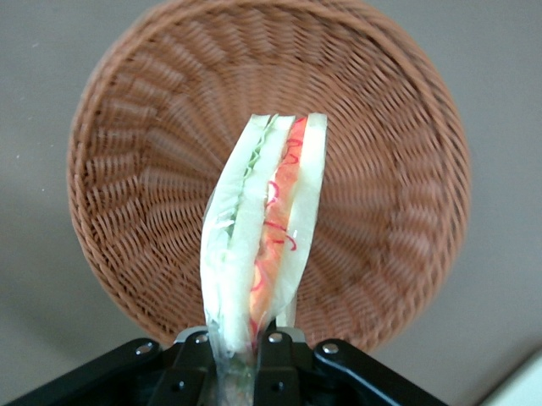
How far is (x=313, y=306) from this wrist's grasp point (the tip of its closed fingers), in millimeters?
143

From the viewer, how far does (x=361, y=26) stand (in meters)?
0.20

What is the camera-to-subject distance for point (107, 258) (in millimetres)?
266

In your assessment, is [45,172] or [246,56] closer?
[246,56]

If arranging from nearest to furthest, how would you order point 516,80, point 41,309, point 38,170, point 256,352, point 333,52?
point 256,352 < point 333,52 < point 516,80 < point 38,170 < point 41,309

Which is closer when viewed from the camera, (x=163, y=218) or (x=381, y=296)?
(x=381, y=296)

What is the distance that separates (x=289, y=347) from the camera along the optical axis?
113 millimetres

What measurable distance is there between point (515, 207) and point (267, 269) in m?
0.26

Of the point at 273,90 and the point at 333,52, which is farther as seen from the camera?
the point at 273,90

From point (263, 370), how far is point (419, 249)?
0.633 ft

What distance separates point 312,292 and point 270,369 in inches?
8.10

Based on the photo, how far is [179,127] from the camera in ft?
0.88

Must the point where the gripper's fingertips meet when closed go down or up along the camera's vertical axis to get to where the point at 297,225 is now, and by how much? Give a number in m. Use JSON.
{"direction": "up", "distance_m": 0.045}

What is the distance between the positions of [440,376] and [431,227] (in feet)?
0.59

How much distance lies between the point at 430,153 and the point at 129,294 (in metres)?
0.26

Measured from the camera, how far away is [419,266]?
0.808 ft

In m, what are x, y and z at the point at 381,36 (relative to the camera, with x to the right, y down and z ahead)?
(0.068, -0.108, 0.206)

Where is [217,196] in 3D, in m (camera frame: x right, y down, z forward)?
(-0.025, -0.005, 0.148)

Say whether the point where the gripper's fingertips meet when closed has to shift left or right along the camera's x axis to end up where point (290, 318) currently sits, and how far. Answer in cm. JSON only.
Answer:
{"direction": "right", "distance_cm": 2.0}

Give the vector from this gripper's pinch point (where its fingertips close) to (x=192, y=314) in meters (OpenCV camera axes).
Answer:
(-0.059, 0.042, 0.125)

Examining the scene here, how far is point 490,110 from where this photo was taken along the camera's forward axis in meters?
0.26

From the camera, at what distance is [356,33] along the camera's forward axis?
21.1cm

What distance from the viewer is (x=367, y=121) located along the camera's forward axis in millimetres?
261

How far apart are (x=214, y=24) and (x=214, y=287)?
178 millimetres

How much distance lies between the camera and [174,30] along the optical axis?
0.21 m

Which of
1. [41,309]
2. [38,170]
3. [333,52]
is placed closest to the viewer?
[333,52]

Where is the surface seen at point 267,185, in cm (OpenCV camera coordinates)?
(-0.3, -1.0, 14.7)
